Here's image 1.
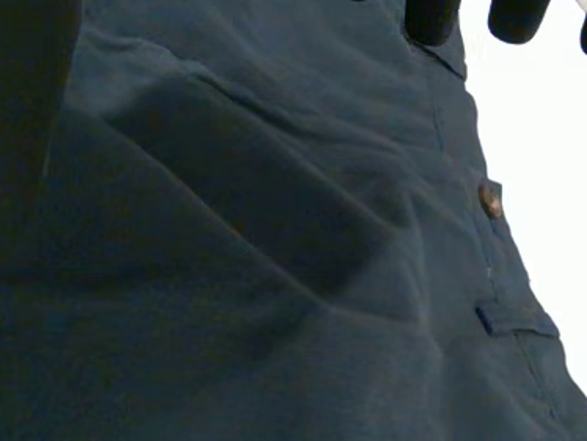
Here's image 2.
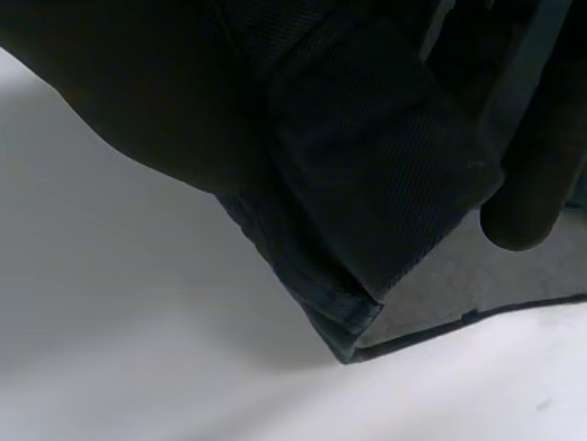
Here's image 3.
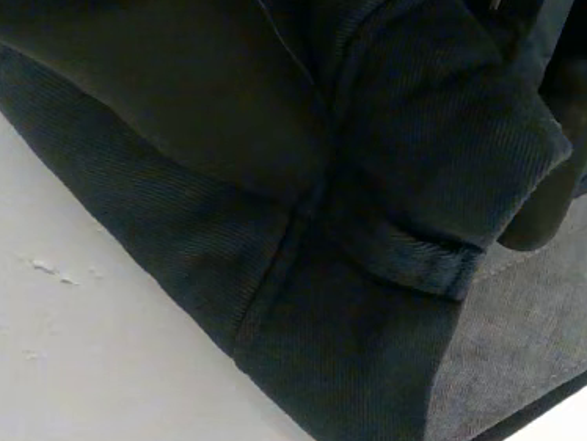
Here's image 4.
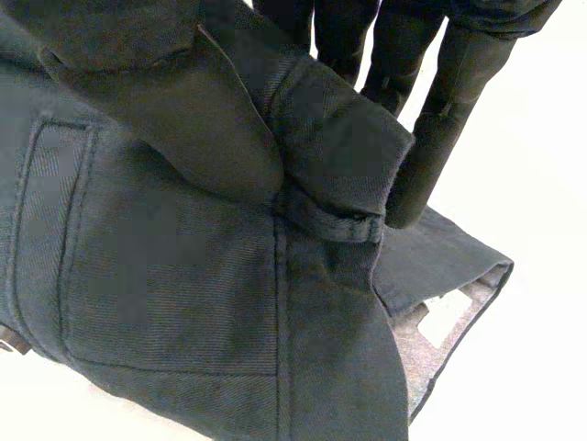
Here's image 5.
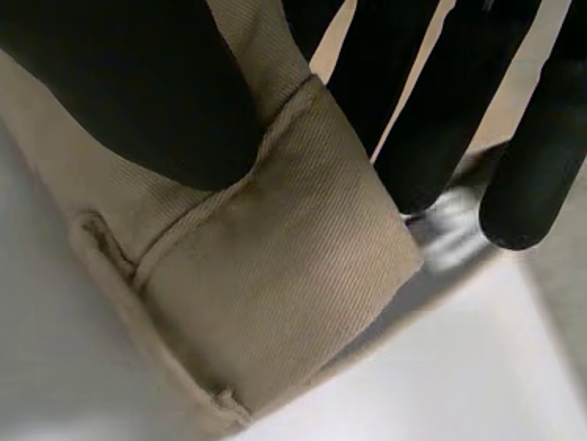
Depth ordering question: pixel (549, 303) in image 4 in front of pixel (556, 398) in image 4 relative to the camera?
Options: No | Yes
No
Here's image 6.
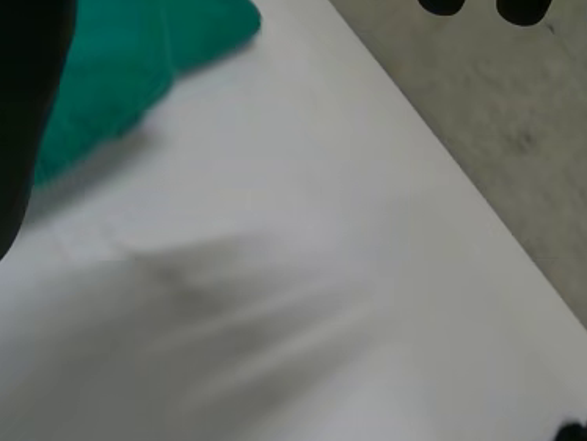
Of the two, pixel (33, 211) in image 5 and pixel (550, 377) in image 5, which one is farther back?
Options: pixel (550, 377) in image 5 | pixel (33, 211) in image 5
pixel (550, 377) in image 5
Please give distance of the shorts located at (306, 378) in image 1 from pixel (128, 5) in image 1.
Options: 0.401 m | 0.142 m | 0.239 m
0.142 m
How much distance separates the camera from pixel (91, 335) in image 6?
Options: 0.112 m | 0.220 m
0.220 m
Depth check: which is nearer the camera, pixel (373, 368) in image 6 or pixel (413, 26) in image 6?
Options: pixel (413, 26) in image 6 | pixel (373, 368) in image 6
pixel (373, 368) in image 6
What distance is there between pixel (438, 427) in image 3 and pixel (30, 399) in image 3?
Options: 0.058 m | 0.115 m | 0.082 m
0.082 m
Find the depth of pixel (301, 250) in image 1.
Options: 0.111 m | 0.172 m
0.172 m
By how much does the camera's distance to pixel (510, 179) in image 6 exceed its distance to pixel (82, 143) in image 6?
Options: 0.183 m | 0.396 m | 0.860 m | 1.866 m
0.396 m
